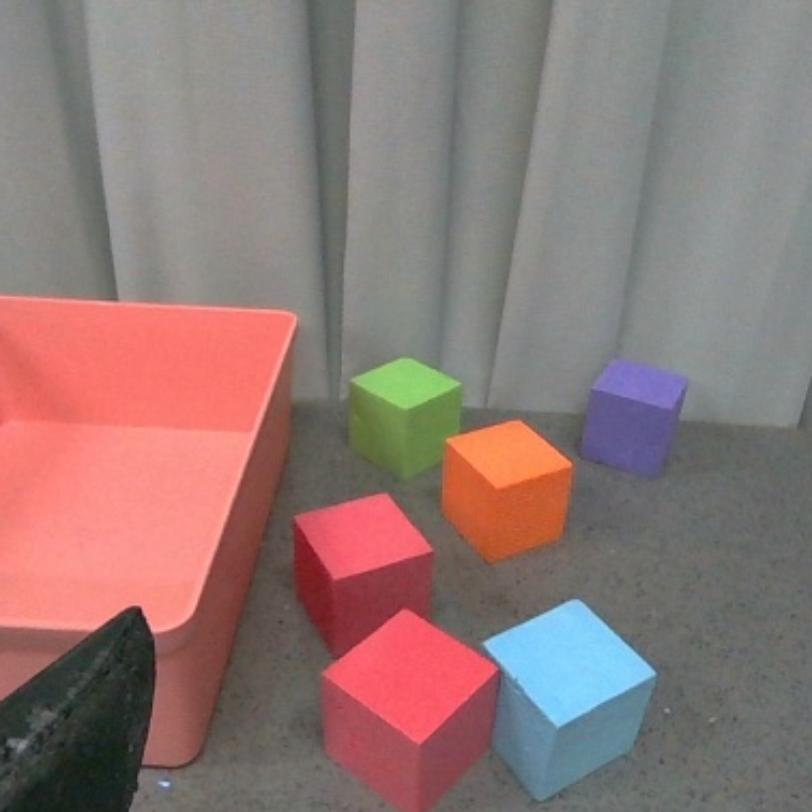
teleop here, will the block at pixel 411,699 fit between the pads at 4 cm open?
no
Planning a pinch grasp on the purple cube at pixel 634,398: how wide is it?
About 6.5 cm across.
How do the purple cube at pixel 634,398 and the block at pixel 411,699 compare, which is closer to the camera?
I'd say the block.
